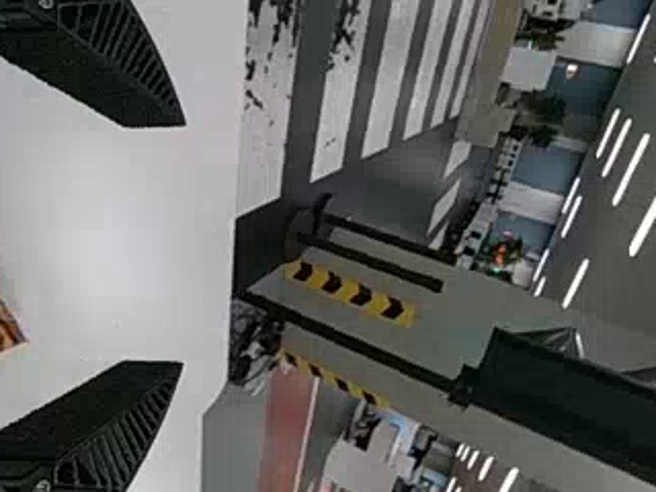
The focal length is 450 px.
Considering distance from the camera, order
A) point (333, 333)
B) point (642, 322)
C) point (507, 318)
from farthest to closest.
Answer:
point (642, 322) > point (507, 318) > point (333, 333)

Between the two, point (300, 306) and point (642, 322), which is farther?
point (642, 322)

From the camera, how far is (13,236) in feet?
1.154

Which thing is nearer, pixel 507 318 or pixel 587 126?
pixel 507 318

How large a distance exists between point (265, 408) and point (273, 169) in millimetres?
1879

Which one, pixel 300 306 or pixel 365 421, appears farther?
pixel 365 421

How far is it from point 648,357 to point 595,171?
10.100 m

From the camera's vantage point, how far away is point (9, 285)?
36.2 centimetres

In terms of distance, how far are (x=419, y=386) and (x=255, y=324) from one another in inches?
39.18

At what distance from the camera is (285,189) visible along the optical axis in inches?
91.66

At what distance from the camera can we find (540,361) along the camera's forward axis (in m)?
1.476

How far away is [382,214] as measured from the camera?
4.191 metres

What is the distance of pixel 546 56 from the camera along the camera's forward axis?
7.406 metres

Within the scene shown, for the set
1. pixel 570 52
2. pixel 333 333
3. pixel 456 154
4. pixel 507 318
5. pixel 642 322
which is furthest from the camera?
pixel 570 52

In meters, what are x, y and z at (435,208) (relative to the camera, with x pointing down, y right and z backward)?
(-0.596, 1.685, -6.906)

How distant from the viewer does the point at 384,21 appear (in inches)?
105.94

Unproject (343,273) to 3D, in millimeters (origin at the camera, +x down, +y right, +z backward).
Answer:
(167, 95, -2697)

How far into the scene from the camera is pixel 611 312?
5548 millimetres

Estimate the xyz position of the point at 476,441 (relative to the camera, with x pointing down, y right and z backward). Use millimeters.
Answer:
(1098, 833, -2457)

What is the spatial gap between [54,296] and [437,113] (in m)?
4.800

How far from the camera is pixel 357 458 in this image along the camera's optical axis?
20.587 ft

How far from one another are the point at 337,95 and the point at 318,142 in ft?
0.940

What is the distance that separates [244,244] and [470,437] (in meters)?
1.646
